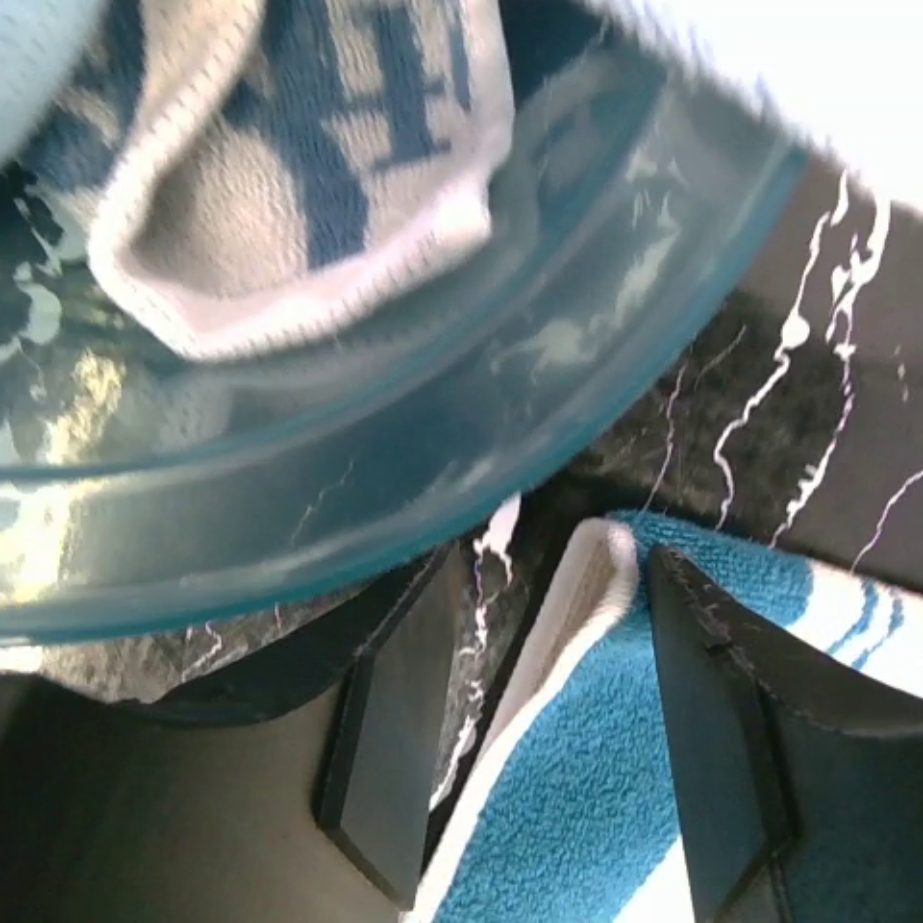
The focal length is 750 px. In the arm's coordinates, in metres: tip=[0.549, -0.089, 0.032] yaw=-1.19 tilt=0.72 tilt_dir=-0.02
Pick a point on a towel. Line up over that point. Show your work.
Towel: at (562, 835)
Going straight down, the gripper lands at: (529, 541)
Offset right in the picture ≈ 0.005 m
Offset up in the picture ≈ -0.066 m
Picture right, in the arm's axes = (cos(yaw), sin(yaw)) = (cos(-1.19), sin(-1.19)) = (0.372, -0.928)
Picture up, in the arm's axes = (-sin(yaw), cos(yaw)) = (0.928, 0.372)
Move = offset right × picture right + offset up × picture up = 0.005 × (0.372, -0.928) + (-0.066) × (0.928, 0.372) = (-0.059, -0.029) m
New position = tip + move = (0.549, -0.089) + (-0.059, -0.029) = (0.490, -0.118) m
Length of the move = √((-0.059)² + (-0.029)²) = 0.066 m
Lined up already (within 0.02 m)? 0.066 ≥ 0.02, so no
